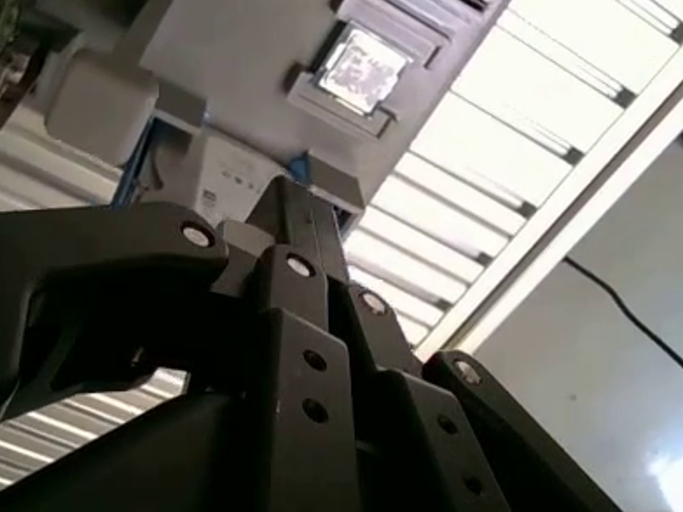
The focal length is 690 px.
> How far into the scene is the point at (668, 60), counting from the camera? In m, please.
~0.372 metres
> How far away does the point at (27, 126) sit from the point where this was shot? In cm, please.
~35.3 centimetres
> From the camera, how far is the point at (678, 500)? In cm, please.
~194.9 centimetres
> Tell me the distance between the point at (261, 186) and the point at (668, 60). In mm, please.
~222 millimetres
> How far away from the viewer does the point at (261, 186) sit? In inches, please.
~13.1 inches
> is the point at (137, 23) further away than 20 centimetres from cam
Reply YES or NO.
YES
